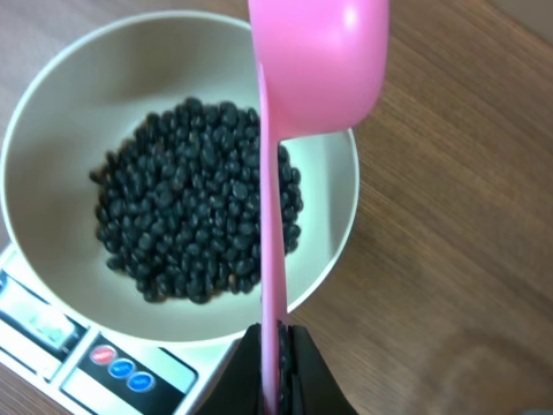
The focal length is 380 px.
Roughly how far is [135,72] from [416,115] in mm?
227

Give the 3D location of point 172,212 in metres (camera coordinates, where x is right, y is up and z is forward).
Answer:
(-0.060, -0.003, 0.218)

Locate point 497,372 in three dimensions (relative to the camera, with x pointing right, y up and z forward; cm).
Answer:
(16.7, -12.5, 27.9)

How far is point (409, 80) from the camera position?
0.326 meters

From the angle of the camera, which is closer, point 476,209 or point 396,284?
point 396,284

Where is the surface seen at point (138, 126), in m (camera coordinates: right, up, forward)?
(-0.088, 0.052, 0.239)

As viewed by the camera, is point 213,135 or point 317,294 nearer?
point 213,135

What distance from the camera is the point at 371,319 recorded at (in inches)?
10.88

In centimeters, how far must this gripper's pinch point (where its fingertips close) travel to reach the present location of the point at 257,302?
11.0

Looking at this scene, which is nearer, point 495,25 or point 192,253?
point 192,253

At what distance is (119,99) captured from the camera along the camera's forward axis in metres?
0.223

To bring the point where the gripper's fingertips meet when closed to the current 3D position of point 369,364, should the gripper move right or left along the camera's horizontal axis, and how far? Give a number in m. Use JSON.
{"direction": "right", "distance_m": 0.067}

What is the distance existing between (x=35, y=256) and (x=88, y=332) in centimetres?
8.7

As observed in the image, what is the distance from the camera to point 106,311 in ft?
0.571

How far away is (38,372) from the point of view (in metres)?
0.227

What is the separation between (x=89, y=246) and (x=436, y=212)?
9.95 inches

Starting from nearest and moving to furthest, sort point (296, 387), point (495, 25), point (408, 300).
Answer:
point (296, 387), point (408, 300), point (495, 25)

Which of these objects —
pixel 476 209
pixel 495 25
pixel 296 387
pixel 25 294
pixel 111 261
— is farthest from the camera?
pixel 495 25

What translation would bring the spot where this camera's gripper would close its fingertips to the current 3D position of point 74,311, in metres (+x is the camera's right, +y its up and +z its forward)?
(-0.086, -0.010, 0.063)

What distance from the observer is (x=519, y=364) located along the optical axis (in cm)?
28.2

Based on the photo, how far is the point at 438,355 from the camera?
27.6 cm

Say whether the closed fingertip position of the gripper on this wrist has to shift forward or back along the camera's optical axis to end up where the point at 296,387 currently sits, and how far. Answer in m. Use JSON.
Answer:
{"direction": "back", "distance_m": 0.031}

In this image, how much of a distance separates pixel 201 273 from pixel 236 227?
34mm

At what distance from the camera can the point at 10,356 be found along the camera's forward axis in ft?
0.747

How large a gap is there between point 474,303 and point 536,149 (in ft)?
0.500

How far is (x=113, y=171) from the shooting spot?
0.746ft

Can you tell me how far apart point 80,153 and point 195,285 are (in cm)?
10.1
